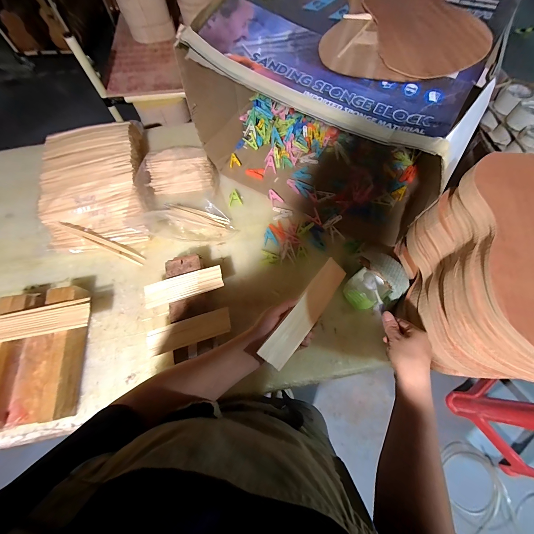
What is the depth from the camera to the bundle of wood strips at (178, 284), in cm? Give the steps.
Opposite edges: (144, 297), (221, 274)
Actual span across the view ≈ 18.4 cm
Span in pixels = √((221 − 144)² + (297 − 274)²) = 80 px
Focal length ≈ 240 px
Distance = focal length × actual span / span in pixels = 240 × 18.4 / 80 = 55.2 cm
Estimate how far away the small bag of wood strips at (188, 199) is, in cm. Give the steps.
Opposite edges: (127, 223), (232, 223)
Actual span across the view ≈ 29.4 cm
Span in pixels = 232 − 127 = 105 px
Distance = focal length × actual span / span in pixels = 240 × 29.4 / 105 = 67.2 cm
